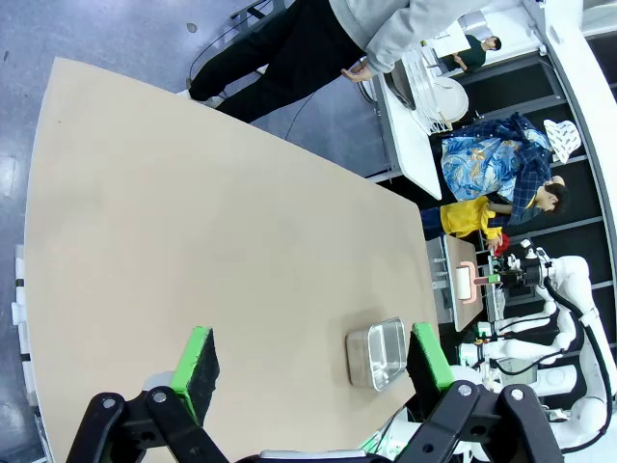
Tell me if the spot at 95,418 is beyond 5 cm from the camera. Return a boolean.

True

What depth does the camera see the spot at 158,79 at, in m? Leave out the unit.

1.397

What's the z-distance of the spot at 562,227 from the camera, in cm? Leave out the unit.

317.5

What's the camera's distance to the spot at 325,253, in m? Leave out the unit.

0.647

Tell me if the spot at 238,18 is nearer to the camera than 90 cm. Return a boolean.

False

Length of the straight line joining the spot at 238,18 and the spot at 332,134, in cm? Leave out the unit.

116.0

